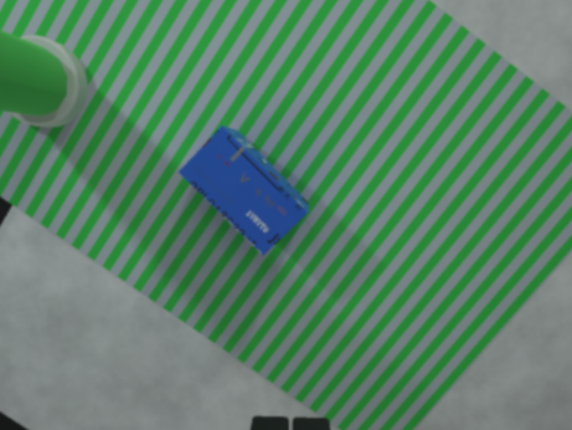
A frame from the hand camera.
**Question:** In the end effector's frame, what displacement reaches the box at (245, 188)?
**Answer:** Left by 4.6 cm; up by 5.4 cm; forward by 27.6 cm.

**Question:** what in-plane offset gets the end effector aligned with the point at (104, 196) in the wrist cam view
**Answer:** Left by 21.4 cm; up by 4.2 cm.

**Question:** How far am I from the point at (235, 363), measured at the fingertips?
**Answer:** 40.5 cm.

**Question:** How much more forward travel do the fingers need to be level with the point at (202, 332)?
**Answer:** 36.5 cm.

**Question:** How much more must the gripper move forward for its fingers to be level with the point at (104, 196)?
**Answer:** 36.1 cm.

